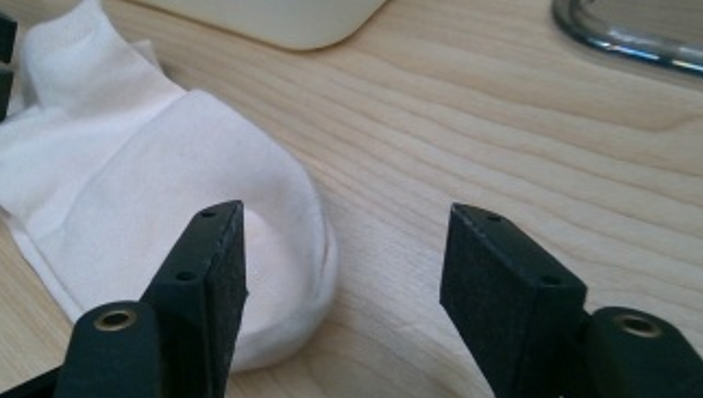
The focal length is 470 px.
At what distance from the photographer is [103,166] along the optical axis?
156 mm

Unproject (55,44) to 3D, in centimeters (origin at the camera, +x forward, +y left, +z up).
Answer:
(18.0, 11.8, 6.2)

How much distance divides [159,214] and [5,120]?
9.9 cm

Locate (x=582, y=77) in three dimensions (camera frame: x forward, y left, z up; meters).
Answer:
(0.172, -0.079, 0.042)

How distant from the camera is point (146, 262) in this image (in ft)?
0.441

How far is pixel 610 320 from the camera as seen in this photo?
70 mm

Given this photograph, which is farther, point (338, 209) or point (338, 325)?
point (338, 209)

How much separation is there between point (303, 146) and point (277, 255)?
56mm

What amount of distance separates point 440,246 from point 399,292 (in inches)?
0.73

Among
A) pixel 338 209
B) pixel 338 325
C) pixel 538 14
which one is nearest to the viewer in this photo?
pixel 338 325

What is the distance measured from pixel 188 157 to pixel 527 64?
0.125 meters

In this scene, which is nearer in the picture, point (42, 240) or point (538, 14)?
point (42, 240)

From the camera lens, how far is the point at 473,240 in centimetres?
9.0

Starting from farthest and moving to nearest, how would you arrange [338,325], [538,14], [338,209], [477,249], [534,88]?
[538,14]
[534,88]
[338,209]
[338,325]
[477,249]

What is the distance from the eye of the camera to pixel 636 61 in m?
0.173

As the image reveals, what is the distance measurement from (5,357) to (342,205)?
11.6cm

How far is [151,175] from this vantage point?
148 mm

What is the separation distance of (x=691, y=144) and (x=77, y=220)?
0.193 m

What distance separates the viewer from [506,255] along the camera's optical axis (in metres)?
0.081

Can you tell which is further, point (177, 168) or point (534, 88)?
point (534, 88)

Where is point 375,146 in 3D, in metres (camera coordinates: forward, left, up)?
(0.166, -0.008, 0.018)

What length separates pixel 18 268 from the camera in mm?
155

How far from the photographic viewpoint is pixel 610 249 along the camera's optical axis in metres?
0.132
